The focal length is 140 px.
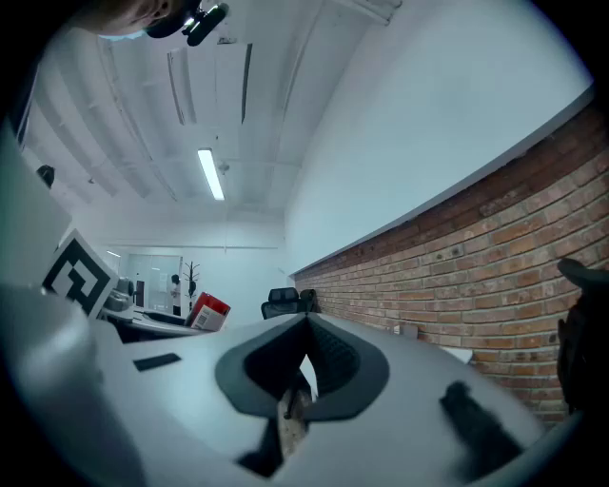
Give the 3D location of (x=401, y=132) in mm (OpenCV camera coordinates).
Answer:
(489, -577, 558)

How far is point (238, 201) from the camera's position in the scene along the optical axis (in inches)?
128.56

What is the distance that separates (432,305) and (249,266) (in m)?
3.309

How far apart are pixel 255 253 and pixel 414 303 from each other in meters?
3.256

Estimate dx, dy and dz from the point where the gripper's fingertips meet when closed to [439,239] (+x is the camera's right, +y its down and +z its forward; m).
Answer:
(0.642, -0.074, 0.443)

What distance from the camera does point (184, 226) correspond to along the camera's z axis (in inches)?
114.01

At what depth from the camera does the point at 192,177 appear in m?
2.309

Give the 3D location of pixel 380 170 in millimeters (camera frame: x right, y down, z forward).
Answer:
(427, -425, 736)

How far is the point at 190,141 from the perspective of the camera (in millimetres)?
1600

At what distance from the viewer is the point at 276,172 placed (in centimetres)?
251.4

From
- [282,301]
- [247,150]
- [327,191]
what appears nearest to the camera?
[327,191]

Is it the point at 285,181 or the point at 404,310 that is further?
the point at 285,181

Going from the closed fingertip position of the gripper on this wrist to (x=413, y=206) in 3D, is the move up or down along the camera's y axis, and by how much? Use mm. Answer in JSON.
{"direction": "up", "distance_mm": 220}

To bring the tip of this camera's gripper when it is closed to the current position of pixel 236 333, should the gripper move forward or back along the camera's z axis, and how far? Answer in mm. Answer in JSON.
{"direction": "back", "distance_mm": 35}

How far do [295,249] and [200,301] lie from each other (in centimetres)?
243.9

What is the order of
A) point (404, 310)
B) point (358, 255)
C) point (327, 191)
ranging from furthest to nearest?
1. point (327, 191)
2. point (358, 255)
3. point (404, 310)

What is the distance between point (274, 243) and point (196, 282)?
6.723 feet

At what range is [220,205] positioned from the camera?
3.355m

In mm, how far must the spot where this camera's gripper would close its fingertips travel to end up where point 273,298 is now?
1642

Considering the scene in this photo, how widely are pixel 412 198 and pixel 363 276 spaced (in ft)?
2.309

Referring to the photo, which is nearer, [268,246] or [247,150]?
[247,150]

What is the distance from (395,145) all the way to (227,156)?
2.478m

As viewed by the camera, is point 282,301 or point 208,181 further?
point 208,181

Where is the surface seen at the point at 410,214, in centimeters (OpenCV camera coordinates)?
(50.8, -14.3, 61.2)

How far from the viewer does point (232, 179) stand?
254.8 cm

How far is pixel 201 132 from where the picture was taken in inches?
60.06

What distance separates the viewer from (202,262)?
2851 millimetres
